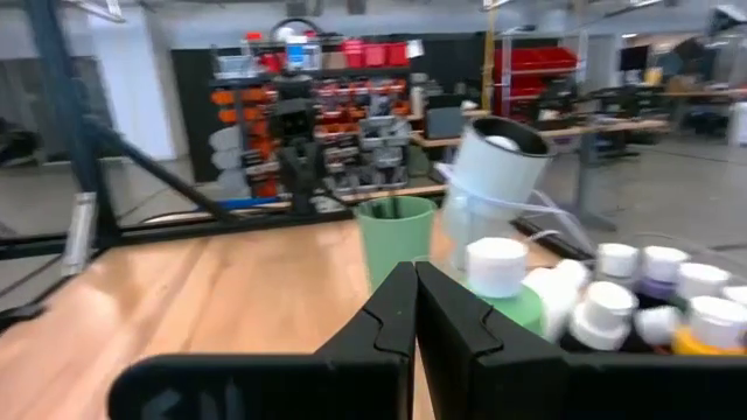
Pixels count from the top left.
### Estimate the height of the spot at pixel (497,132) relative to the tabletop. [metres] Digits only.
0.19

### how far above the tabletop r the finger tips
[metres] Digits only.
0.20

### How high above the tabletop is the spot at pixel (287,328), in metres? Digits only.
0.00

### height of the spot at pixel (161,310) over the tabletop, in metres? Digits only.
0.00

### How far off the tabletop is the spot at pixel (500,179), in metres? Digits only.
0.14

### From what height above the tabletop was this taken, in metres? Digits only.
0.25

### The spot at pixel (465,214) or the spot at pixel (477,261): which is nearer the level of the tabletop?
spot at pixel (465,214)

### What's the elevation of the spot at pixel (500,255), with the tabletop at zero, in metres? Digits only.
0.17

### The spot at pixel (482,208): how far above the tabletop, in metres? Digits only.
0.10

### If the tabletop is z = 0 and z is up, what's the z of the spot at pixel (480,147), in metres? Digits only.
0.18

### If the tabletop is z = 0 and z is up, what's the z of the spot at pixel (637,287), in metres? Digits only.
0.08

